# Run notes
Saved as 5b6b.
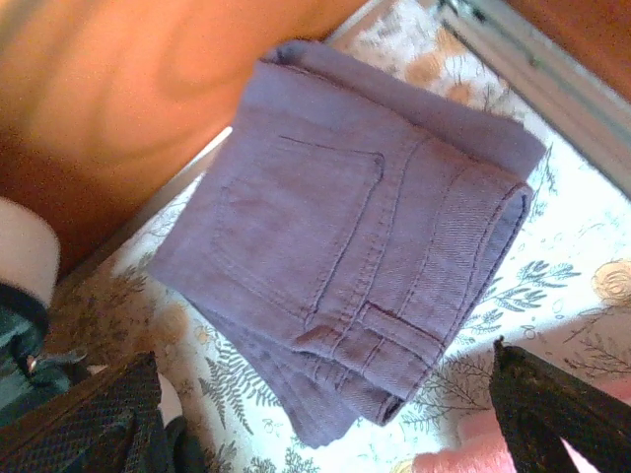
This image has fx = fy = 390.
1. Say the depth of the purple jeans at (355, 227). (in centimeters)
around 26.4 centimetres
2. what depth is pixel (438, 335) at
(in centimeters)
around 21.5 centimetres
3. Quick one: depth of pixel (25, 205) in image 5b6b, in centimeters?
around 38.8 centimetres
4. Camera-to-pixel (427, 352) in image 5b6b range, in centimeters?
around 21.3 centimetres
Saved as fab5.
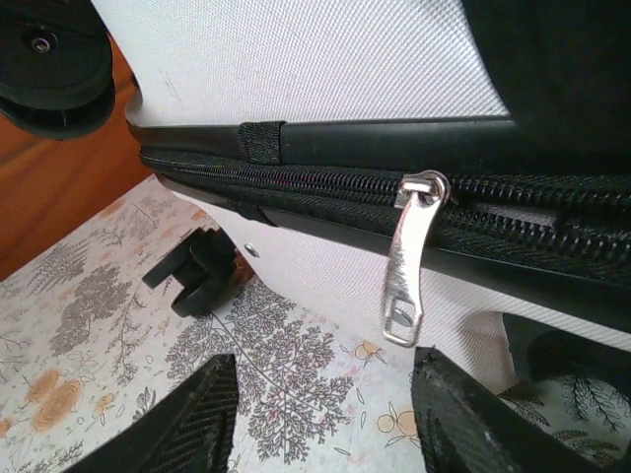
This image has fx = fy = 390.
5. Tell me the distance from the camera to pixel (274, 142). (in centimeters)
around 13.9 centimetres
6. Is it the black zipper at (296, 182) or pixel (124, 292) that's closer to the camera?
the black zipper at (296, 182)
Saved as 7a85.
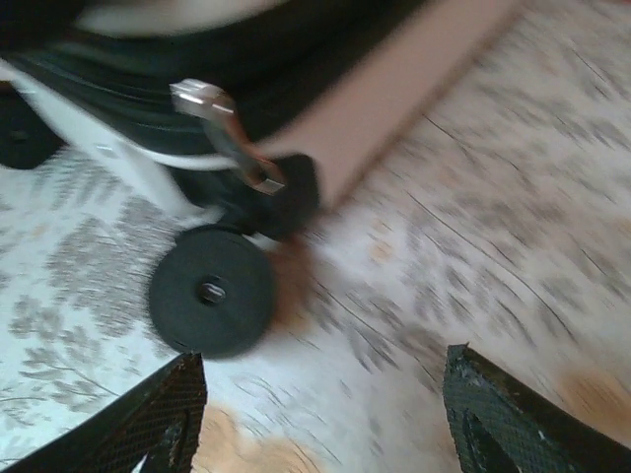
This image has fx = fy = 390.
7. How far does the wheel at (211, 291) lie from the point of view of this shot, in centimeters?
around 16.9 centimetres
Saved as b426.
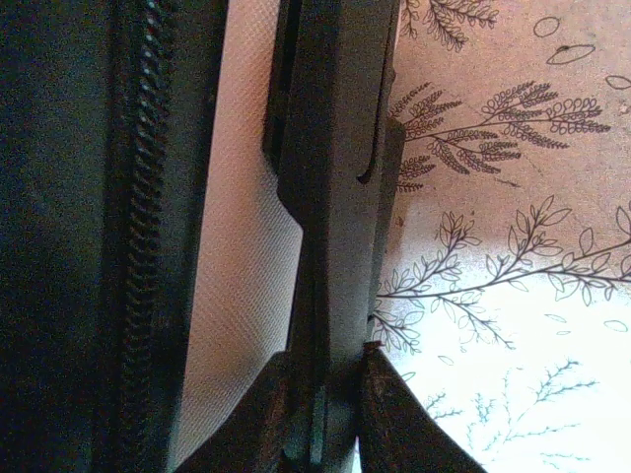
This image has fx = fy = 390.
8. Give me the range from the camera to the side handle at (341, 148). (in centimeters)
around 6.8 centimetres
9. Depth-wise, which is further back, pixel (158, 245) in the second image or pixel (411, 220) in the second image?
pixel (158, 245) in the second image
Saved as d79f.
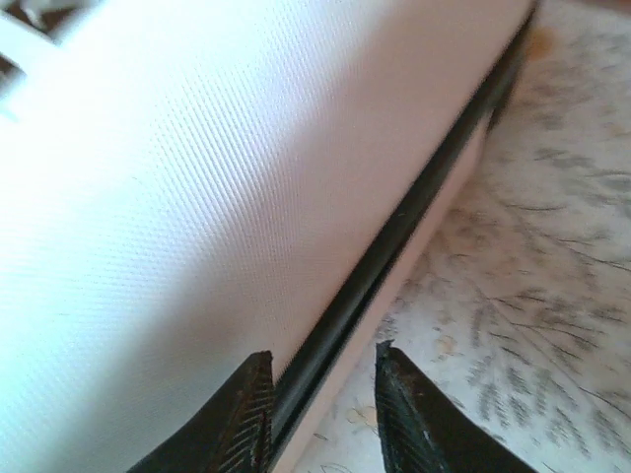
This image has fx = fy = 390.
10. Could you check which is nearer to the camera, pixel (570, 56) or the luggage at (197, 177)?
the luggage at (197, 177)
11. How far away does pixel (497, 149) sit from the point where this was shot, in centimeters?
around 28.9 centimetres
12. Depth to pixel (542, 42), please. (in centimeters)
around 32.2 centimetres
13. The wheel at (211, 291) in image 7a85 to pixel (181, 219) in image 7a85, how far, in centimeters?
around 10.6 centimetres
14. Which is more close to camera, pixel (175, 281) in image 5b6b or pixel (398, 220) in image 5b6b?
pixel (398, 220) in image 5b6b
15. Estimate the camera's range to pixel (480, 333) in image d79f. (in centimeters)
around 23.8 centimetres
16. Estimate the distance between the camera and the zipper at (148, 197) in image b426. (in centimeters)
around 6.4 centimetres
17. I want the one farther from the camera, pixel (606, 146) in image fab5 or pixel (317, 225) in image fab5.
pixel (317, 225) in image fab5
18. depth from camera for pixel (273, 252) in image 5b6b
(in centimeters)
around 29.7 centimetres
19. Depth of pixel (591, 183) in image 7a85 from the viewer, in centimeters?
around 22.0 centimetres
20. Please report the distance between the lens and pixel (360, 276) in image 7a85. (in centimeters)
around 21.2 centimetres
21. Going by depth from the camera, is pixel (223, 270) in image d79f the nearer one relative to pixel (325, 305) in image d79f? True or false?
true
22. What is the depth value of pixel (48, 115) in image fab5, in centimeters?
around 18.5 centimetres
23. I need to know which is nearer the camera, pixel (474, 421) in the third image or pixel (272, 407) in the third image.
pixel (474, 421) in the third image
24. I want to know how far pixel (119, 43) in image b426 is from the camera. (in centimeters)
around 5.7 centimetres
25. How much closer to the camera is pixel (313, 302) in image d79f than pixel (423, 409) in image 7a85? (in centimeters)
3.9 centimetres
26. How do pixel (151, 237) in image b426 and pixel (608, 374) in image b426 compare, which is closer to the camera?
pixel (151, 237) in image b426
